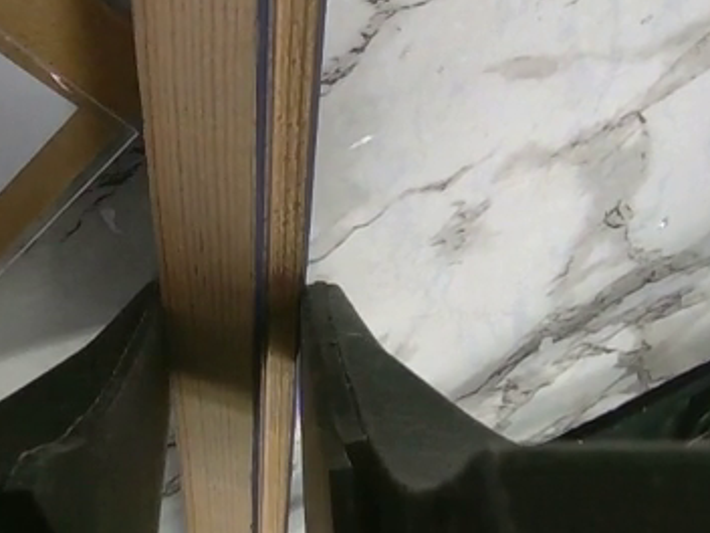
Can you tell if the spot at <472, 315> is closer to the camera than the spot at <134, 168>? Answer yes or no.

No

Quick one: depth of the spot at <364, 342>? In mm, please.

112 mm

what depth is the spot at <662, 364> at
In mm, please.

330 mm

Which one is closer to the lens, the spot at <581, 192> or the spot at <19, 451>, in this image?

The spot at <19, 451>

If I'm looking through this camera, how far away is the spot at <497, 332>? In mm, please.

234 mm

